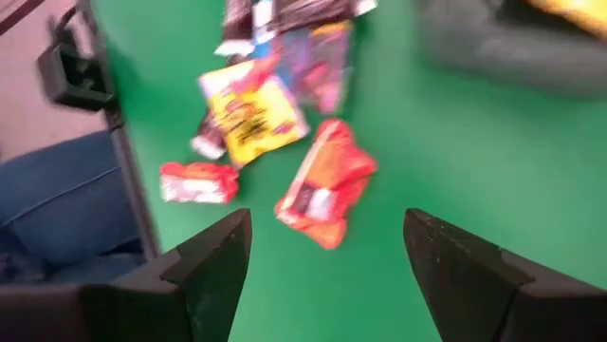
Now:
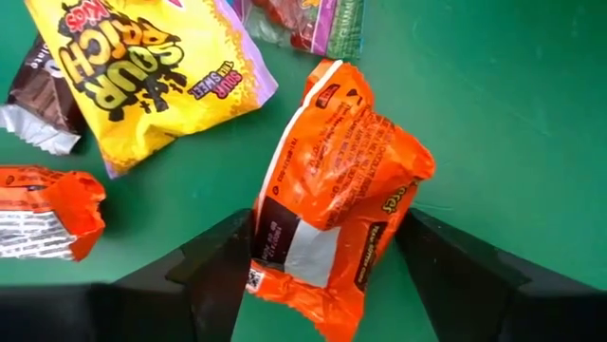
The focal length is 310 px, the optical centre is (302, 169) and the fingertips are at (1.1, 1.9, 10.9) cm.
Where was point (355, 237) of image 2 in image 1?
[343, 196]
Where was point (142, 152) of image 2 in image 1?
[251, 157]
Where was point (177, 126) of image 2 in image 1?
[266, 147]
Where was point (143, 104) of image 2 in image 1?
[252, 137]
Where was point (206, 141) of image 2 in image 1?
[277, 153]
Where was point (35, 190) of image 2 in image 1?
[211, 173]
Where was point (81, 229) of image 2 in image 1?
[228, 189]
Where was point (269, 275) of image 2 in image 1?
[299, 219]
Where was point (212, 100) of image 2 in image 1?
[281, 135]
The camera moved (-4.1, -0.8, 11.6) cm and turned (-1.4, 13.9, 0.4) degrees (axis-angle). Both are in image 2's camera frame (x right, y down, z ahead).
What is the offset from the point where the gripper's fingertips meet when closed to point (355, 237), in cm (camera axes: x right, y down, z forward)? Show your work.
Match in image 1: (343, 196)
Lens distortion: small
Corrected for the turn = (343, 196) rotated by (1.4, -13.9, -0.4) degrees = (268, 188)
Parallax in x = 268 - 355 = -87 px
Pixels from centre = 268 - 302 = -34 px
Depth = (focal length × move right - pixels from centre × move ahead) / parallax = (310 × (-4.1) - (-34) × 11.6) / (-87) = (-1271 - (-394.4)) / (-87) = -876.6 / (-87) = 10.1 cm
Right of the camera = (x - centre x) × depth / focal length = (355 - 302) × 10.1 / 310 = 1.7 cm
Down from the camera = (y - centre y) × depth / focal length = (237 - 169) × 10.1 / 310 = 2.2 cm
From the fingertips = (right, down, depth) - fingertips = (1.7, 2.2, 10.1) - (1.1, 1.9, 10.9) = (0.6, 0.3, -0.8) cm
Would closing now pinch that exact spot? yes
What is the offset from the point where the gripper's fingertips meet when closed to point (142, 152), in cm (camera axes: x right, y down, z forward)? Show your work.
Match in image 1: (251, 157)
Lens distortion: small
Corrected for the turn = (251, 157) rotated by (1.4, -13.9, -0.4) degrees = (169, 149)
Parallax in x = 169 - 142 = 27 px
Pixels from centre = 169 - 302 = -133 px
Depth = (focal length × move right - pixels from centre × move ahead) / parallax = (310 × (-4.1) - (-133) × 11.6) / 27 = (-1271 - (-1542.8)) / 27 = 271.8 / 27 = 10.1 cm
Right of the camera = (x - centre x) × depth / focal length = (142 - 302) × 10.1 / 310 = -5.2 cm
Down from the camera = (y - centre y) × depth / focal length = (152 - 169) × 10.1 / 310 = -0.6 cm
From the fingertips = (right, down, depth) - fingertips = (-5.2, -0.6, 10.1) - (1.1, 1.9, 10.9) = (-6.3, -2.5, -0.8) cm
Would closing now pinch that exact spot? no
